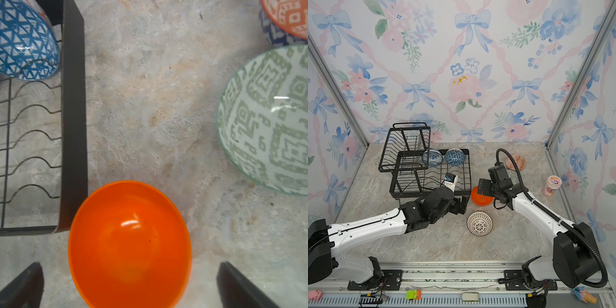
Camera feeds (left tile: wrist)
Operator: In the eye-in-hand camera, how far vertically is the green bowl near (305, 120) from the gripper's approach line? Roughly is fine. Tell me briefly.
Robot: That's 4 cm up, gripper frame.
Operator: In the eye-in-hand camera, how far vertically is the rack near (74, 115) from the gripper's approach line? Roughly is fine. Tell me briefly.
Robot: That's 4 cm up, gripper frame.
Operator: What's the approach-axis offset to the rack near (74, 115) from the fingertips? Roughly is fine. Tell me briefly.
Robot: About 15 cm along the axis.
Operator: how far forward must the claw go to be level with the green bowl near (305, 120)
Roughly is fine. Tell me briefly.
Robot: I'd say 12 cm.
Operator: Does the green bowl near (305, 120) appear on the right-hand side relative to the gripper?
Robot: Yes.
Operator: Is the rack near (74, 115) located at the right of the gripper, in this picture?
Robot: No.
